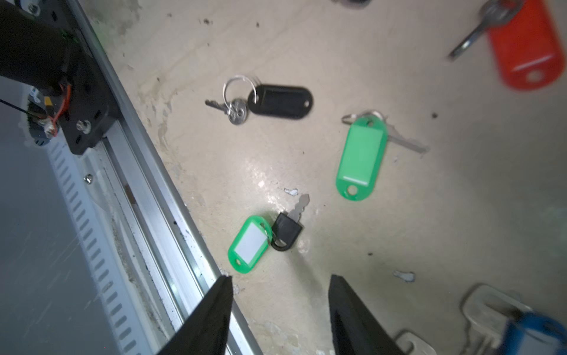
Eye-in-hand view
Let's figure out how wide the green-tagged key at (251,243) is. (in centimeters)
2.2 cm

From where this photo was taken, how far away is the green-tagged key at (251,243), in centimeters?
13.8 cm

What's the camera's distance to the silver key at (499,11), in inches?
4.0 in

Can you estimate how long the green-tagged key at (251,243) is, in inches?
1.7 in

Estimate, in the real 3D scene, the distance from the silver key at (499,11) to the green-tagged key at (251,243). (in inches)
7.2 in

